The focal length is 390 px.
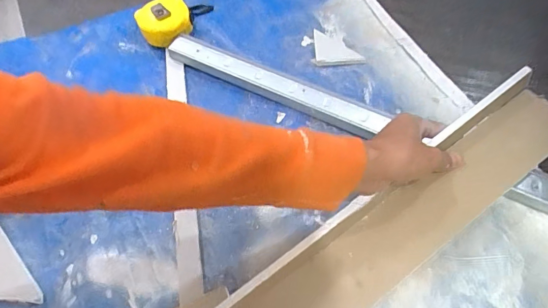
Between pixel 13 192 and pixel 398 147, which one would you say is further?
pixel 398 147

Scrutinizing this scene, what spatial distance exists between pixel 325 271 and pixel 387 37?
1.244ft

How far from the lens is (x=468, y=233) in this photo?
42.9 centimetres

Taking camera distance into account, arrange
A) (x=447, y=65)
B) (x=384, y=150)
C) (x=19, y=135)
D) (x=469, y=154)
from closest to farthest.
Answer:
(x=19, y=135)
(x=384, y=150)
(x=469, y=154)
(x=447, y=65)

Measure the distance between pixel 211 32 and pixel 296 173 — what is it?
37.0 centimetres

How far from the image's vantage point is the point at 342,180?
0.354 m

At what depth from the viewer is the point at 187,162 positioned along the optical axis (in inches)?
11.49

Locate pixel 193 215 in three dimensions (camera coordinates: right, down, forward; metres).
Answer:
(-0.095, 0.072, 0.453)

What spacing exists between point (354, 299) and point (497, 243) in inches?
7.11

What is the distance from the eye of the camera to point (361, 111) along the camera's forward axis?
49.5 cm

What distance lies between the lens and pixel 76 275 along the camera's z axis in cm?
43.0

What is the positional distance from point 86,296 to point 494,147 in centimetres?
48.5

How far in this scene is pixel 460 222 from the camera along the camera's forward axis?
0.400 m

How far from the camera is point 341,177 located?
35.2cm

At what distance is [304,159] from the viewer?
13.13 inches

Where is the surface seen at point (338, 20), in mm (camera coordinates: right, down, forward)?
(104, -216, 622)

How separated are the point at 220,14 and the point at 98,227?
15.44 inches

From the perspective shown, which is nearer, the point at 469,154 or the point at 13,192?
the point at 13,192

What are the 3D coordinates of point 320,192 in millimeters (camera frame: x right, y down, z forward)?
(42, 36, 355)

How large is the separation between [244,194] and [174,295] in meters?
0.167

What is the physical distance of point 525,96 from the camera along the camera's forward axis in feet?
1.566

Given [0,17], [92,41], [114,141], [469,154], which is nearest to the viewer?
[114,141]
